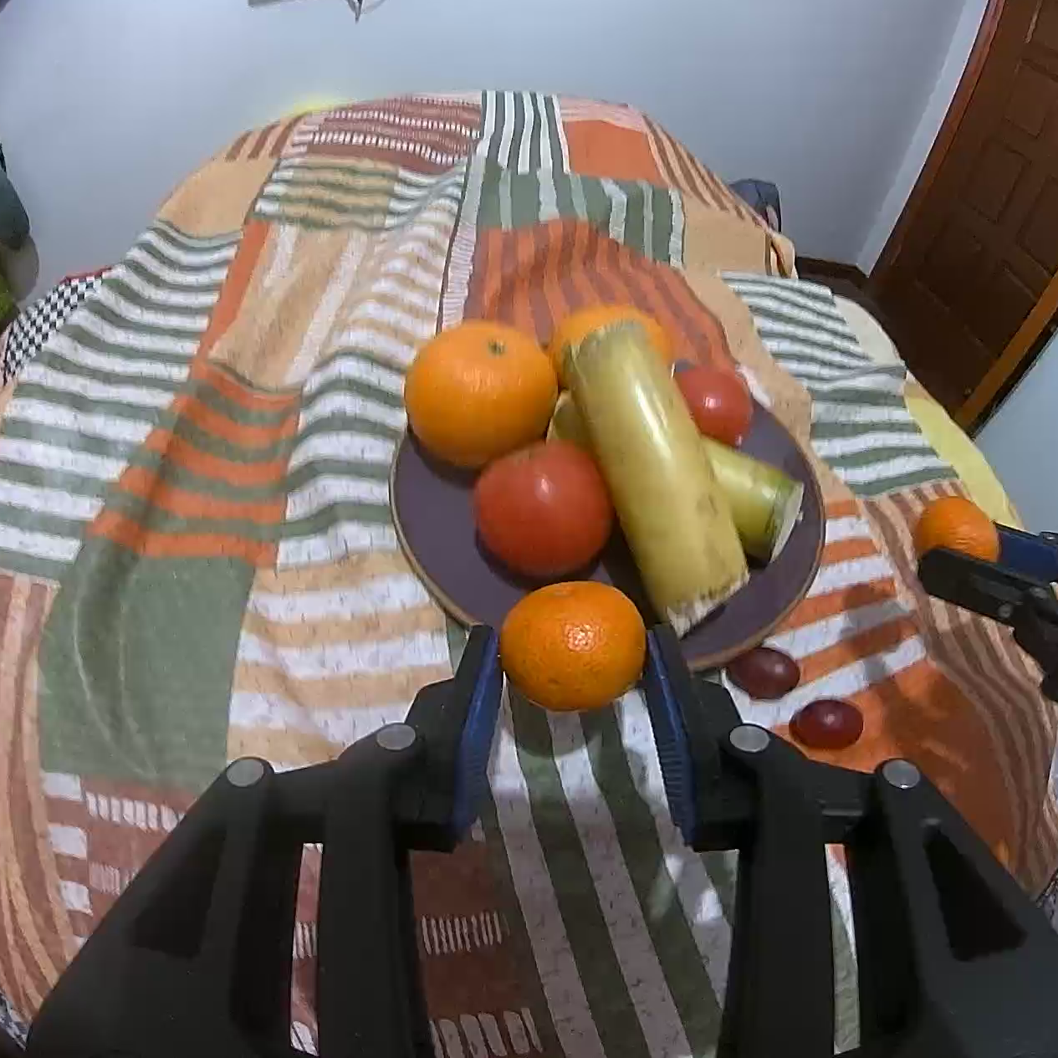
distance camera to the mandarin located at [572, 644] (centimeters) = 11
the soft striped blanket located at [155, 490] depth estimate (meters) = 0.17
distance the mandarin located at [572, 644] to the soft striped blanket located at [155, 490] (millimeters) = 203
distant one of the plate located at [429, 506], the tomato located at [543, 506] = plate
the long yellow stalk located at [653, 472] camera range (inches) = 7
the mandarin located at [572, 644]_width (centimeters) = 3
